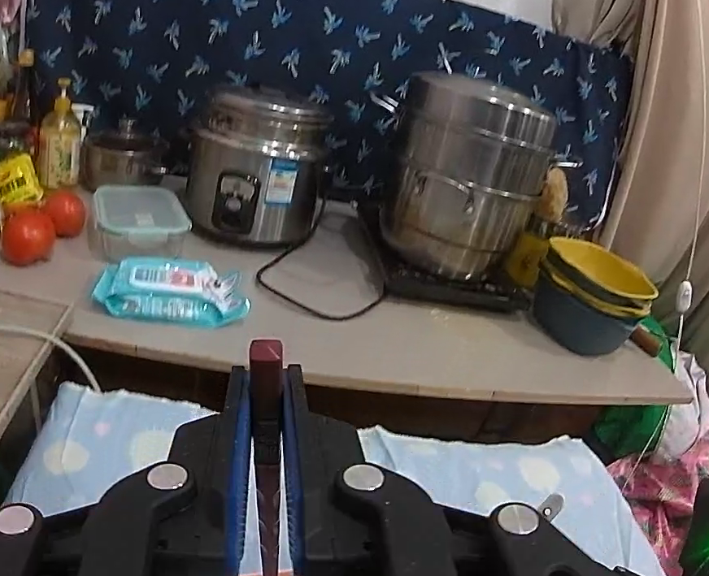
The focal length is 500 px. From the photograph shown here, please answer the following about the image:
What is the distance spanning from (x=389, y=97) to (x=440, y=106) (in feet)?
1.075

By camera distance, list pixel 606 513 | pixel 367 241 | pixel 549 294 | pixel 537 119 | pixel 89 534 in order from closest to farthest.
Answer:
pixel 89 534 < pixel 606 513 < pixel 537 119 < pixel 549 294 < pixel 367 241

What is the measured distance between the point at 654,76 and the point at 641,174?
9.32 inches

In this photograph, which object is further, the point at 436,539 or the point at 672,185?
the point at 672,185

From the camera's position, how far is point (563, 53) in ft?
3.379

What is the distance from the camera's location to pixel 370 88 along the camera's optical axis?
1.016 m

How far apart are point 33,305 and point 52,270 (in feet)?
0.447

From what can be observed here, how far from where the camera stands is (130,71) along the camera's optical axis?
93.4 cm

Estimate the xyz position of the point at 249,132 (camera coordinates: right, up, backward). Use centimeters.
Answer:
(-16.4, 25.0, -75.9)

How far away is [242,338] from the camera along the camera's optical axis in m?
0.621

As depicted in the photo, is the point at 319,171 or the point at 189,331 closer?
the point at 189,331

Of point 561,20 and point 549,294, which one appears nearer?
point 549,294

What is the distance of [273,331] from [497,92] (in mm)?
498

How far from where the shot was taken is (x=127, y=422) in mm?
458

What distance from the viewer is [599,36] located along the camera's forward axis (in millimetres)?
1032

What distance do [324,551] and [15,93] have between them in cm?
102.9

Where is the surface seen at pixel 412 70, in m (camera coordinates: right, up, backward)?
(0.139, 0.464, -1.006)

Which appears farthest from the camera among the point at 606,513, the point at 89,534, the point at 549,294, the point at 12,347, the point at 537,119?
the point at 549,294

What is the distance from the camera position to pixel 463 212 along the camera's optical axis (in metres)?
0.771

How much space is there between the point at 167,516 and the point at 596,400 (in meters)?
0.792

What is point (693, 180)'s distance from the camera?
1027 millimetres

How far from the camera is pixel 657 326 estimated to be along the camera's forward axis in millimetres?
1179

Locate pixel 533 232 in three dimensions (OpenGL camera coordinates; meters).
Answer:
(0.372, 0.106, -0.980)
